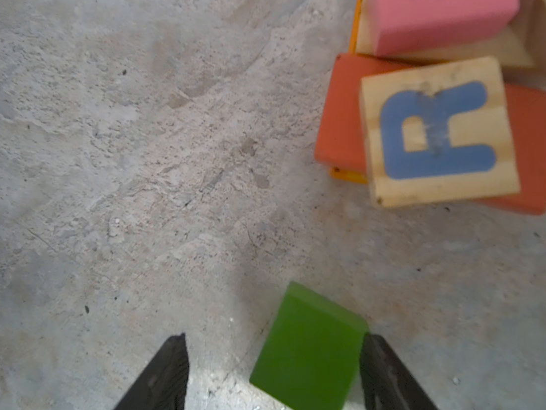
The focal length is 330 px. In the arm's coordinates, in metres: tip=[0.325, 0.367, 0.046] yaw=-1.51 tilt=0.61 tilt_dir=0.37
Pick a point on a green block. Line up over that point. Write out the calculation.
Green block: pixel (307, 363)
Going straight down, the gripper lands at: (276, 339)
Gap right in the picture ≈ 0.010 m
Gap up in the picture ≈ -0.006 m
Picture right, in the arm's axes = (cos(yaw), sin(yaw)) = (cos(-1.51), sin(-1.51)) = (0.061, -0.998)
Picture up, in the arm's axes = (-sin(yaw), cos(yaw)) = (0.998, 0.061)
Move = gap right × picture right + gap up × picture up = 0.010 × (0.061, -0.998) + (-0.006) × (0.998, 0.061) = (-0.005, -0.010) m
New position = tip + move = (0.325, 0.367) + (-0.005, -0.010) = (0.320, 0.357) m
Length of the move = √((-0.005)² + (-0.010)²) = 0.011 m
Lined up to begin with (within 0.02 m)? 0.011 < 0.02, so yes
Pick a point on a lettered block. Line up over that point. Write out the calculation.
Lettered block: pixel (437, 131)
Going straight down, the gripper lands at: (276, 339)
Gap right in the picture ≈ 0.043 m
Gap up in the picture ≈ 0.054 m
Picture right, in the arm's axes = (cos(yaw), sin(yaw)) = (cos(-1.51), sin(-1.51)) = (0.061, -0.998)
Picture up, in the arm's axes = (-sin(yaw), cos(yaw)) = (0.998, 0.061)
Move = gap right × picture right + gap up × picture up = 0.043 × (0.061, -0.998) + 0.054 × (0.998, 0.061) = (0.057, -0.040) m
New position = tip + move = (0.325, 0.367) + (0.057, -0.040) = (0.382, 0.327) m
Length of the move = √(0.057² + (-0.040)²) = 0.070 m
Lined up to begin with (within 0.02 m)? 0.070 ≥ 0.02, so no
